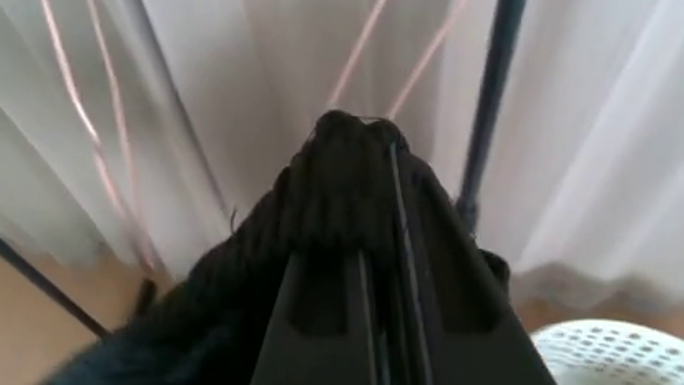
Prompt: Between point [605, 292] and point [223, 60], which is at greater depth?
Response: point [605, 292]

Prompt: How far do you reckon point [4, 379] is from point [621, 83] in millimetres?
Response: 1539

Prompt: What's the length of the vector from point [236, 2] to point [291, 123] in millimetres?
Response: 249

